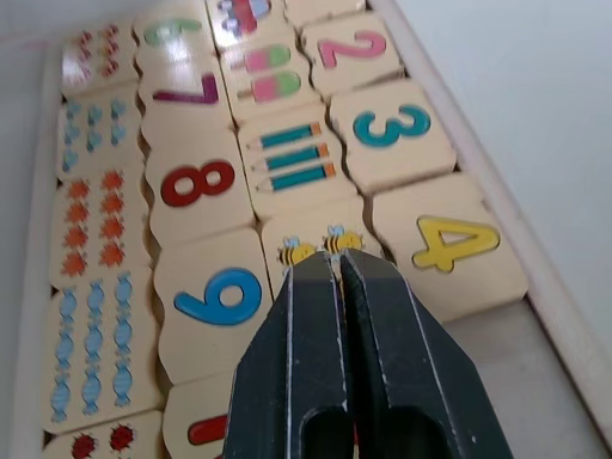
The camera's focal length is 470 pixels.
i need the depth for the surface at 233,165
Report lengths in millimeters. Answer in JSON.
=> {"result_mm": 132}
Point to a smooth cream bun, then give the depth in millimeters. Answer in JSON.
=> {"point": null, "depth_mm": null}
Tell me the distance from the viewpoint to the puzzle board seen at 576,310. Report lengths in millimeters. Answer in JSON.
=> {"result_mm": 103}
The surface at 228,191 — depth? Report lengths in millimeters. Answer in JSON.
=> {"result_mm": 127}
